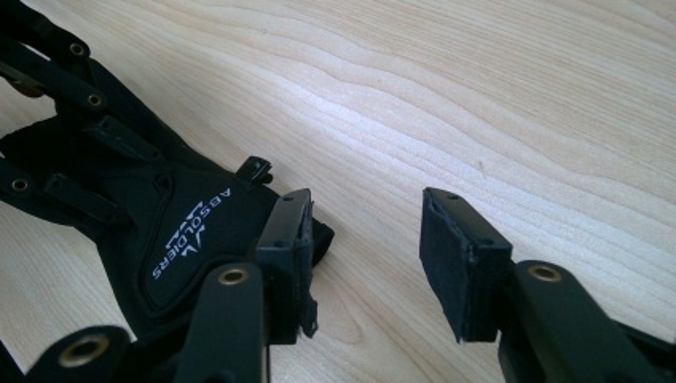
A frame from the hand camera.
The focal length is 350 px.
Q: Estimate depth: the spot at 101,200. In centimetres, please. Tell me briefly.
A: The spot at 101,200 sits 16.6 centimetres from the camera.
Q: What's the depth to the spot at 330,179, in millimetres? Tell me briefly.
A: From the viewpoint of this photo, the spot at 330,179 is 186 millimetres away.
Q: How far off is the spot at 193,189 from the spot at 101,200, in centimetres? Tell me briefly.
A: The spot at 101,200 and the spot at 193,189 sit about 4.6 centimetres from each other.
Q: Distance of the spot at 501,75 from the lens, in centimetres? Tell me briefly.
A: The spot at 501,75 appears at a camera distance of 19.2 centimetres.
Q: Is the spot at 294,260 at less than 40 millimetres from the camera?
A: no
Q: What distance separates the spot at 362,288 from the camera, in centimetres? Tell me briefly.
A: The depth of the spot at 362,288 is 16.2 centimetres.
